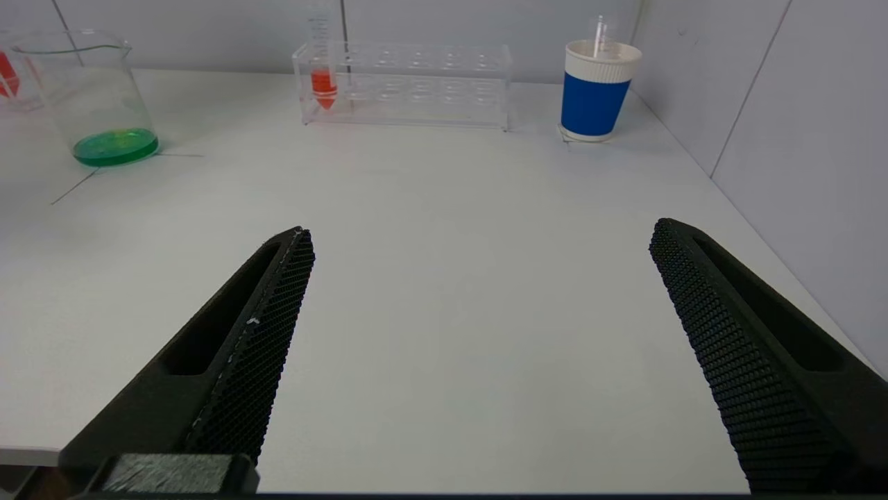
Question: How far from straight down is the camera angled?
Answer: roughly 52 degrees

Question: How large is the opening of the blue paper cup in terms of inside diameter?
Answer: roughly 64mm

